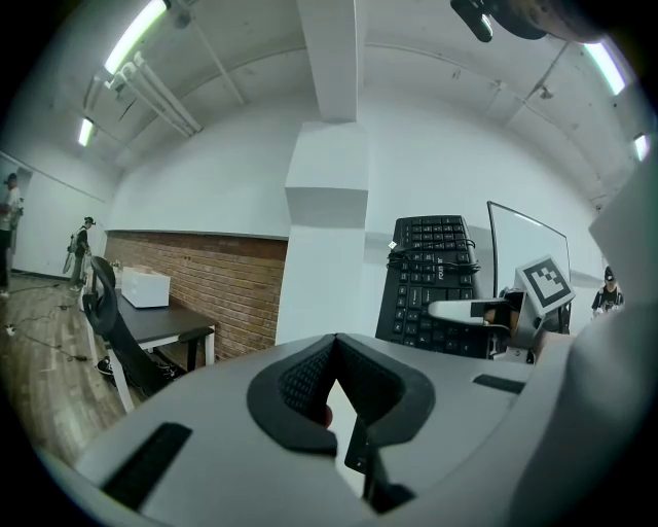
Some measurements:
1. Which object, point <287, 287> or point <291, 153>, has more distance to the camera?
Point <291, 153>
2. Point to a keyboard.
<433, 283>
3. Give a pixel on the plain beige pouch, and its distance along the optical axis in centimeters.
Not visible
